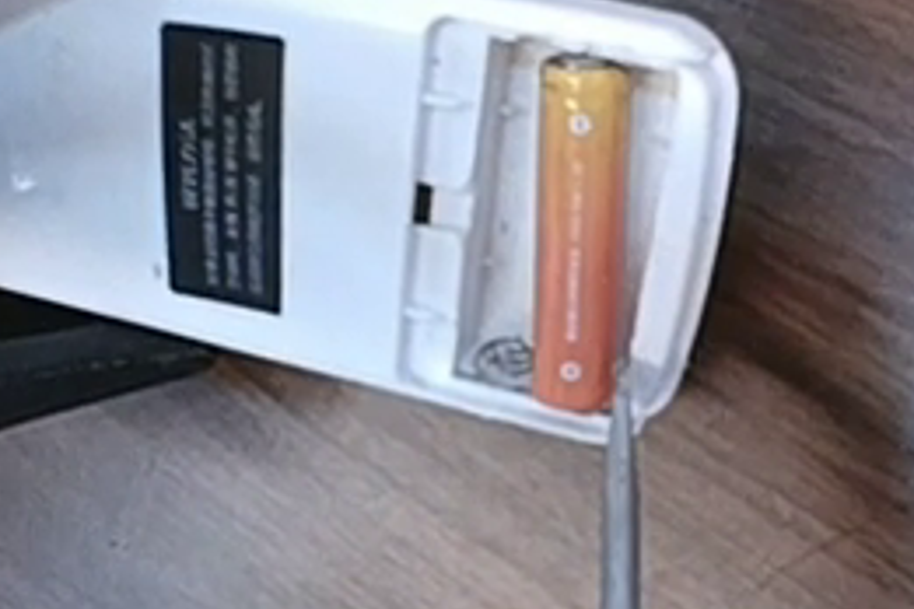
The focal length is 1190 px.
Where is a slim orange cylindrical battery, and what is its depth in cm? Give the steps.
Position in the image: (583, 92)
Edge pixels: (539, 233), (626, 235)
Apparent size = √((626 - 539)² + (235 - 233)²) = 87 px
True size ≈ 1.0 cm
Distance from the camera = focal length · true size / apparent size = 1190 · 1.0 / 87 = 13.7 cm
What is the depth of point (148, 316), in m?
0.15
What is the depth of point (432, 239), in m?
0.14
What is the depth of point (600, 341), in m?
0.14
